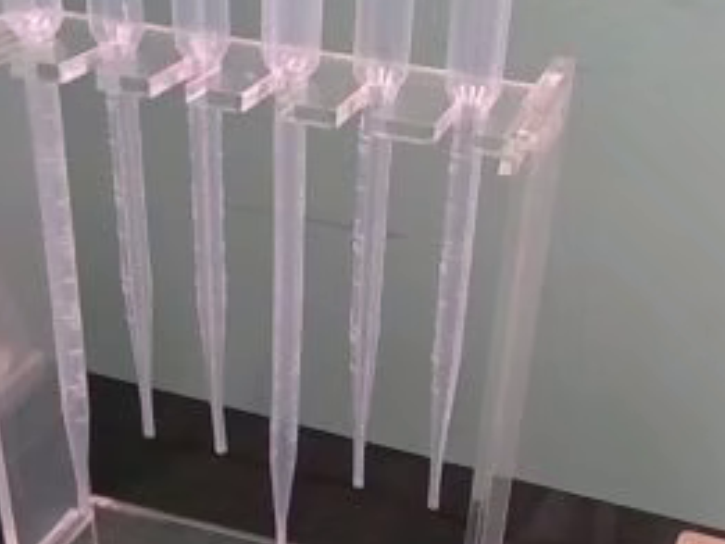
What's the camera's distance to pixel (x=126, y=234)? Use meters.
0.313 meters.

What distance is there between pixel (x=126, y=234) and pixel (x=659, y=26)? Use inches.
14.9 inches.

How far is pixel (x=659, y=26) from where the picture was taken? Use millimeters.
594 millimeters.

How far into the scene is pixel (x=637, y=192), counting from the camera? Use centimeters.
63.3 centimeters.

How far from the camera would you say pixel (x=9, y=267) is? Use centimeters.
32.9 centimeters.

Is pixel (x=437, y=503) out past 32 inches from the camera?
No.

